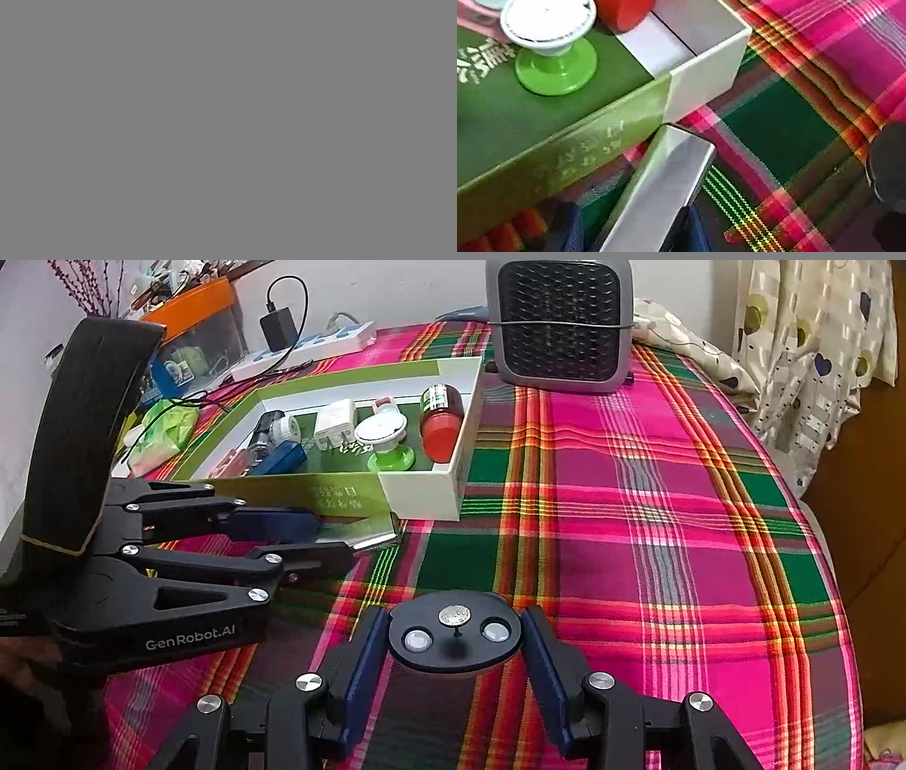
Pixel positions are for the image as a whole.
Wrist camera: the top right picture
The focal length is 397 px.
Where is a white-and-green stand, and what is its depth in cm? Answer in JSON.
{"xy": [548, 34], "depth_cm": 12.9}
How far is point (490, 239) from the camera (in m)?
0.12
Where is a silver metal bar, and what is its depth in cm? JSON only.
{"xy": [649, 227], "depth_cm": 11.9}
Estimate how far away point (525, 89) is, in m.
0.15
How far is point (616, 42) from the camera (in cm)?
16.9
